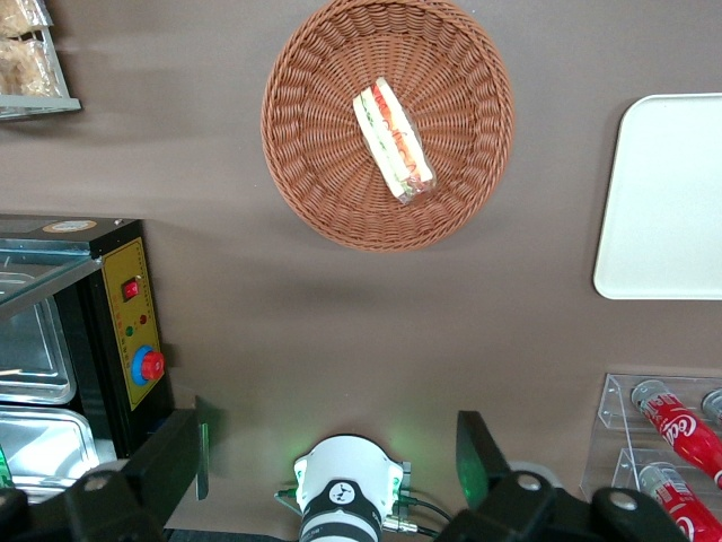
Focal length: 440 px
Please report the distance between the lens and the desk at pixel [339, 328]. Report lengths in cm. 66.7
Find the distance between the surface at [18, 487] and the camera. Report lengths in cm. 65.5
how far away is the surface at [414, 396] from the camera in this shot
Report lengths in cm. 70.2
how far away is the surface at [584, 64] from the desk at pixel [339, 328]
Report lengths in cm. 47.1
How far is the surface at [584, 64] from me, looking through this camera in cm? 51.7
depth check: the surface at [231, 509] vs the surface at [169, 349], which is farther surface at [231, 509]
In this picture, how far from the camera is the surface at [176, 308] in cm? 67.3
